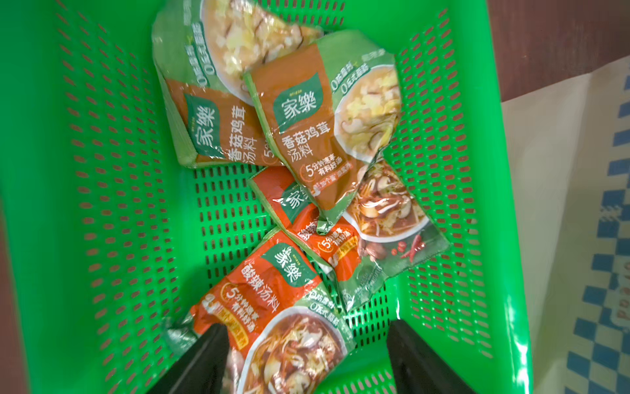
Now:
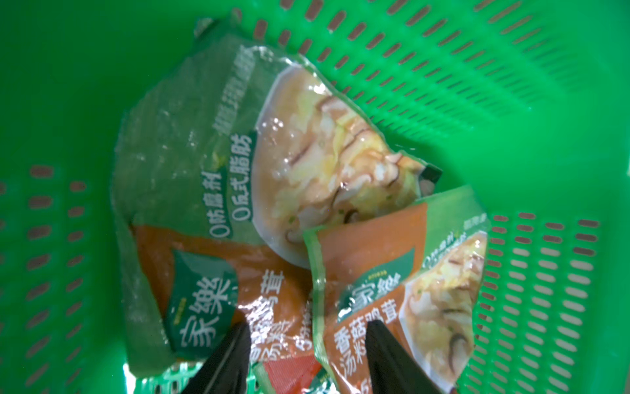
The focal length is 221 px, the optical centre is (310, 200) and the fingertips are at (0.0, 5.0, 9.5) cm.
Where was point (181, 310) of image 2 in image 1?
[193, 123]
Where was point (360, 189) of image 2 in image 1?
[278, 53]
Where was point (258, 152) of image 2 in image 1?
[205, 31]
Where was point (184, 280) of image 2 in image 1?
[191, 107]
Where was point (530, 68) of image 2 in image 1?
out of view
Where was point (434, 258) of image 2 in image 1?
[342, 83]
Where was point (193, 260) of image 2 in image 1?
[193, 96]
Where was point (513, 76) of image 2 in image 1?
out of view
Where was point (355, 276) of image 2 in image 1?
[278, 93]
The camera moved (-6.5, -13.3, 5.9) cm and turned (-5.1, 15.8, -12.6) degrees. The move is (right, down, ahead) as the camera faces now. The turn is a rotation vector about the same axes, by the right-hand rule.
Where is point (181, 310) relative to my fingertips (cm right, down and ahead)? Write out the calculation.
Same point in image 1: (193, 123)
Lens distortion: small
With the camera's turn undone = (193, 123) rotated by (5.1, -15.8, 12.6) degrees = (121, 43)
Parallax in y = 43 - 310 = -267 px
Pixels from centre = 43 - 200 = -157 px
Depth = (focal length * move down - pixels from centre * move ahead) / parallax = (221 * (-13.3) - (-157) * 5.9) / (-267) = (-2939.3 - (-926.3)) / (-267) = -2013 / (-267) = 7.5 cm
Right of the camera ≈ -4.4 cm
Down from the camera ≈ 3.5 cm
Offset = (right, down, depth) - fingertips = (-4.4, 3.5, 7.5) - (0.0, 5.0, 9.5) = (-4.4, -1.5, -2.0) cm
Would closing now pinch that exact spot? no
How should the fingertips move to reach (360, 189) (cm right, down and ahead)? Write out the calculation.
Same point in image 1: (278, 53)
Lens distortion: small, but non-square pixels can throw off triangulation
Depth ≈ 10.2 cm
Right of the camera = (x - centre x) * depth / focal length = (360 - 310) * 10.2 / 221 = 2.3 cm
Down from the camera = (y - centre y) * depth / focal length = (189 - 200) * 10.2 / 221 = -0.5 cm
Offset = (right, down, depth) - fingertips = (2.3, -0.5, 10.2) - (0.0, 5.0, 9.5) = (2.3, -5.5, 0.7) cm
Would closing now pinch that exact spot? no
